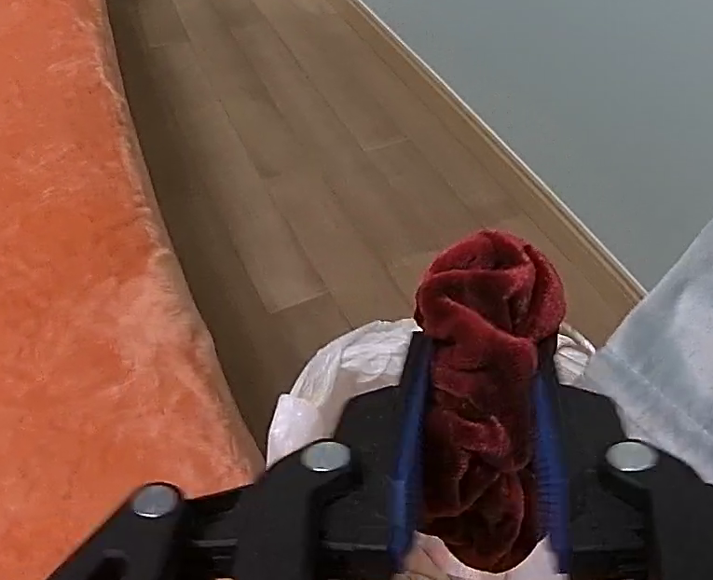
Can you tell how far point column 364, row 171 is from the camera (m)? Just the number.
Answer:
1.214
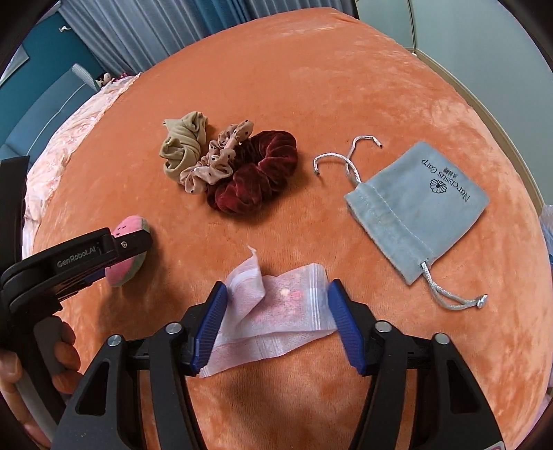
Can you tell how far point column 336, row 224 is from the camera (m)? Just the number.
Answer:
0.136
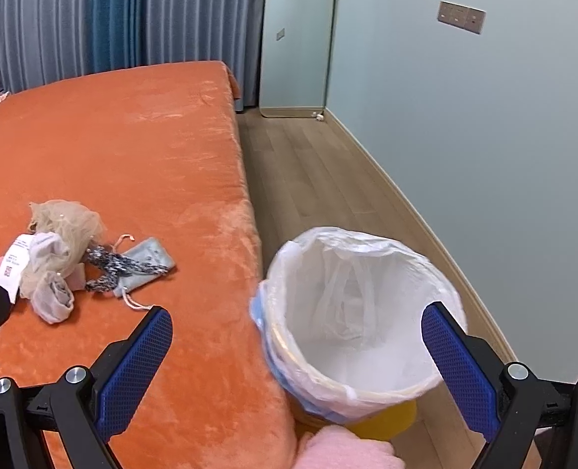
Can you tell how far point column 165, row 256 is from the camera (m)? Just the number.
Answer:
0.402
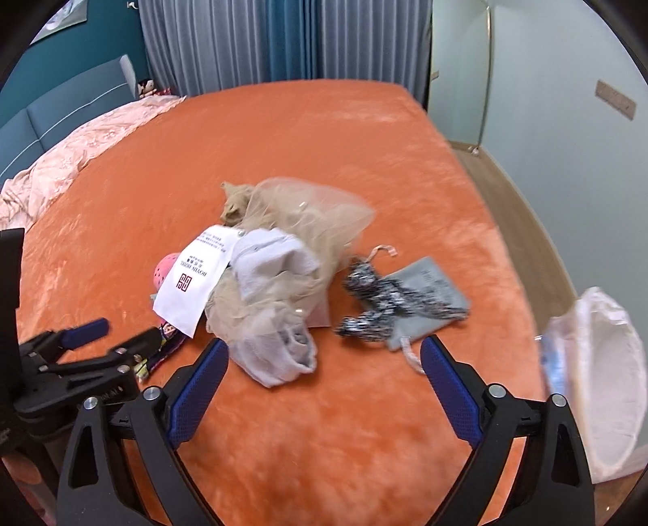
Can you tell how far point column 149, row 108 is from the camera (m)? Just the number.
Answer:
1.026
